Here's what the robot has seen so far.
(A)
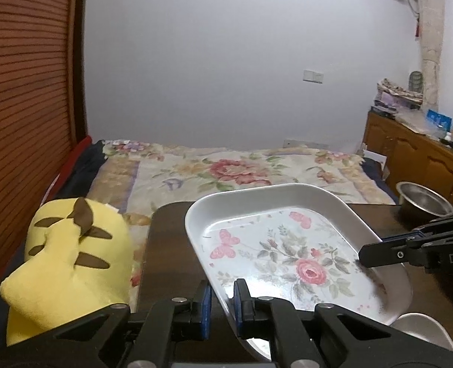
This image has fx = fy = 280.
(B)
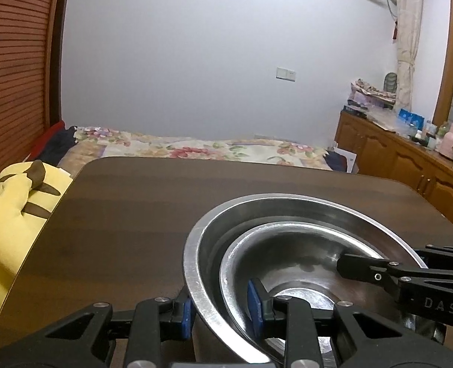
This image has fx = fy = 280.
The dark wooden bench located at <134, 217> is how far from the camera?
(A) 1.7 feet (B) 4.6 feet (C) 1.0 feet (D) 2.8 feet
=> C
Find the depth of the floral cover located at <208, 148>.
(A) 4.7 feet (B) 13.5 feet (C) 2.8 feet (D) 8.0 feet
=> A
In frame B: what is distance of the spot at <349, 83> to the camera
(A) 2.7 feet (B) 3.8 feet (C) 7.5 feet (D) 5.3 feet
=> C
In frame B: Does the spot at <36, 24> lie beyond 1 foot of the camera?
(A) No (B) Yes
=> B
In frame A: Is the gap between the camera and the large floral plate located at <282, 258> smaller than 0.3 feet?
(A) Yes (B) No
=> B
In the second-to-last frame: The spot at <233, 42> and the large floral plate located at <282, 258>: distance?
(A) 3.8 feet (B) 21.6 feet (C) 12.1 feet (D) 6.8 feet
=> D
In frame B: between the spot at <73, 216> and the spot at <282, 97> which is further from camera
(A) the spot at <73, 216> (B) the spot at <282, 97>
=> B
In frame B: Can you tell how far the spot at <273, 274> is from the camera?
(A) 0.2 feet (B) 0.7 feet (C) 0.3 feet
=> B
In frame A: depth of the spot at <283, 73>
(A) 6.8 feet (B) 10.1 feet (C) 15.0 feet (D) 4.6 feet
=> A
